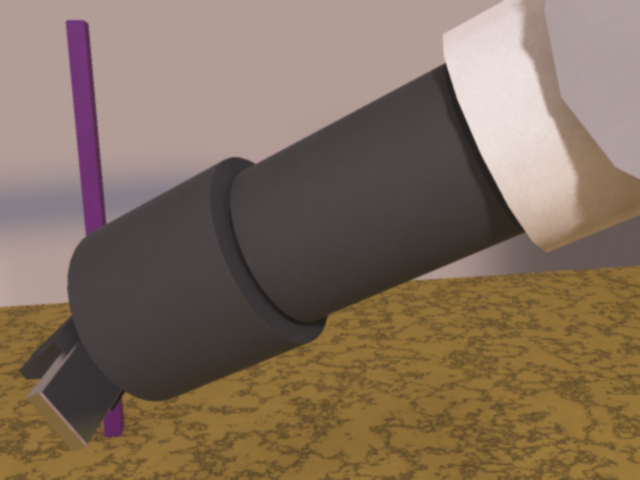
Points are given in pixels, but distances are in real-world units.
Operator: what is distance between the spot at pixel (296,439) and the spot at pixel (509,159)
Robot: 2379 mm.
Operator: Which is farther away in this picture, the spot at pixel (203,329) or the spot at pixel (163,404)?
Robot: The spot at pixel (163,404).
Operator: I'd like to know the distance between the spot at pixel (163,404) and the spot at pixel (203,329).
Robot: 2677 mm.
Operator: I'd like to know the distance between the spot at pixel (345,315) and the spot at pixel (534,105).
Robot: 3646 mm.
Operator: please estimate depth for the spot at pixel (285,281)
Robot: 212 mm.
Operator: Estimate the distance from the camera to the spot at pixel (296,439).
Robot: 2461 mm.
